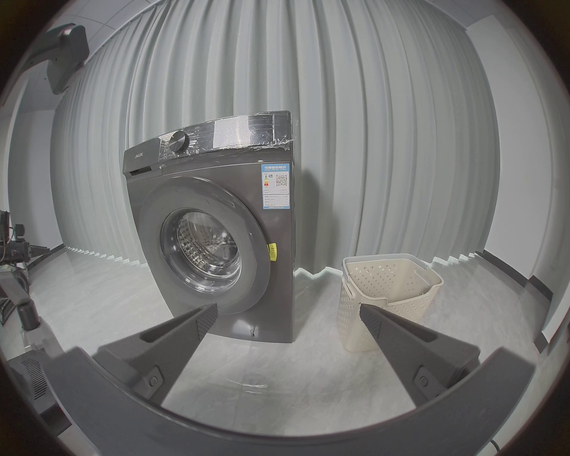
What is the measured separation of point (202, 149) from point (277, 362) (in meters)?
0.787

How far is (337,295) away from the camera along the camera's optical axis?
0.865 meters

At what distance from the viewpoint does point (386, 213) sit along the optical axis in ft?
3.043

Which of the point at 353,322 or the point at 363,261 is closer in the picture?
the point at 353,322

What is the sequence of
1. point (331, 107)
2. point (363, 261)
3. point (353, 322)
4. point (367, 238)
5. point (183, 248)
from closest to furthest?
point (353, 322), point (183, 248), point (363, 261), point (331, 107), point (367, 238)

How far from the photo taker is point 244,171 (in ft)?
1.166

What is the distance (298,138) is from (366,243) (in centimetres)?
81.9

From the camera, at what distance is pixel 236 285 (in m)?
0.482

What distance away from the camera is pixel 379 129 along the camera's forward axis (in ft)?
2.440

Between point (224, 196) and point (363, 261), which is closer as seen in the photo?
point (224, 196)

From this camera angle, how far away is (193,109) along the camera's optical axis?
2.394 ft

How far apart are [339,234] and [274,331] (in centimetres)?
71.7

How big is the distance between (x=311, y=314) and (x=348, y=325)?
0.860 ft

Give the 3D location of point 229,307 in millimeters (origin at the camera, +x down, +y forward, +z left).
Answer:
(300, 518, 207)

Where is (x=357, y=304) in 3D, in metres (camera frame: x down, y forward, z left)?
(0.254, 0.449, -0.240)

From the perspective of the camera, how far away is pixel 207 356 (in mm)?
502

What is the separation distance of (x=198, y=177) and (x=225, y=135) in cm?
13.2

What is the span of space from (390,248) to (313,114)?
3.412 feet

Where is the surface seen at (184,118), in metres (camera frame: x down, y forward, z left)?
(-0.701, 0.756, 0.649)

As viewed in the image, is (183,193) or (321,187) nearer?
(183,193)

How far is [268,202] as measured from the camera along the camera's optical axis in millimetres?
379

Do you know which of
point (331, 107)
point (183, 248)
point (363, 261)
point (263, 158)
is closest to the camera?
point (263, 158)

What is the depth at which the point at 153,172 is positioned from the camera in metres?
0.365
